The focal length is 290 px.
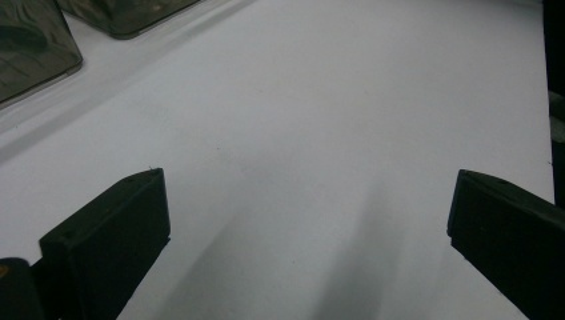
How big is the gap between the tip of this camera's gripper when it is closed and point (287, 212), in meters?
0.025

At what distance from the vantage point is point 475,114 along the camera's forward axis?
19.2 cm

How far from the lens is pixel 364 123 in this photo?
172 millimetres

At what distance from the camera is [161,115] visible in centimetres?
15.5

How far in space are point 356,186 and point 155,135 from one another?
10.5cm

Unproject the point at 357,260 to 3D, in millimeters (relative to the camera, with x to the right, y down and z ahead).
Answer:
(32, 42, 121)

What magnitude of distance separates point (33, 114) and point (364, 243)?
0.568ft

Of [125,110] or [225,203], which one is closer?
[225,203]

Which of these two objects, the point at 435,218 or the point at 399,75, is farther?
the point at 399,75

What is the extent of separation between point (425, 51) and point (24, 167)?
0.269 m

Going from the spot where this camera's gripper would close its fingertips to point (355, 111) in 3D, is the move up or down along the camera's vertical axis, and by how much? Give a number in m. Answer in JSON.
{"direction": "up", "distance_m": 0.037}

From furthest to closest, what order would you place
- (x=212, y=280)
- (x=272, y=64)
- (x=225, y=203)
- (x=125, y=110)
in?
(x=272, y=64) > (x=125, y=110) > (x=225, y=203) > (x=212, y=280)

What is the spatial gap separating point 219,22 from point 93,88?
104 mm

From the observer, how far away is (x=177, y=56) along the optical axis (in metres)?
0.187

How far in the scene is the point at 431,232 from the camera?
13.4 centimetres

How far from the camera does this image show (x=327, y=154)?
15.4 cm

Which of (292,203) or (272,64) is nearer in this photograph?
(292,203)

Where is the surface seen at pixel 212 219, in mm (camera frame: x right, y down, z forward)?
(-30, 25, 124)

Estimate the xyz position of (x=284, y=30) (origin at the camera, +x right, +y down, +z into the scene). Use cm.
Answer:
(0.2, -10.1, 22.4)

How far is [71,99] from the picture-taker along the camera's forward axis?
0.505ft

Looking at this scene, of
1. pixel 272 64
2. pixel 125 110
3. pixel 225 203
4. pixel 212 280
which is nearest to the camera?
pixel 212 280

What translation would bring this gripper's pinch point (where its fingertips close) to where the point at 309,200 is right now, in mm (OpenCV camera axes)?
(3, 12, 22)

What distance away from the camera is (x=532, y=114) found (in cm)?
20.0

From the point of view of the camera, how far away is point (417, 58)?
226 millimetres

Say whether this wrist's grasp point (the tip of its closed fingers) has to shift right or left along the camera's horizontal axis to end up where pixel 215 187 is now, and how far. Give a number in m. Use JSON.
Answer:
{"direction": "left", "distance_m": 0.040}

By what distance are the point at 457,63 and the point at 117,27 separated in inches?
9.80

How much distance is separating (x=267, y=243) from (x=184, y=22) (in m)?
0.177
